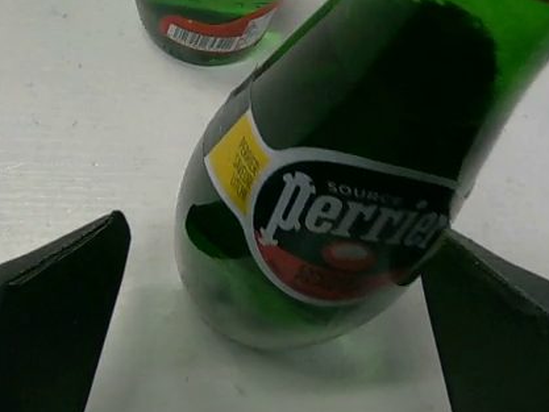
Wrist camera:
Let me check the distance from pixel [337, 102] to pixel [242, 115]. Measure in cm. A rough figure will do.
3 centimetres

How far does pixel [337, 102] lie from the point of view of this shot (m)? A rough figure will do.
0.08 metres

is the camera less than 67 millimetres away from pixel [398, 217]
no

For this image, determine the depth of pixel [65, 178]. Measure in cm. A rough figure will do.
21 centimetres

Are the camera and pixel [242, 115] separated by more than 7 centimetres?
yes

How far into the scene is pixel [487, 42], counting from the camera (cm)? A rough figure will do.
6 centimetres

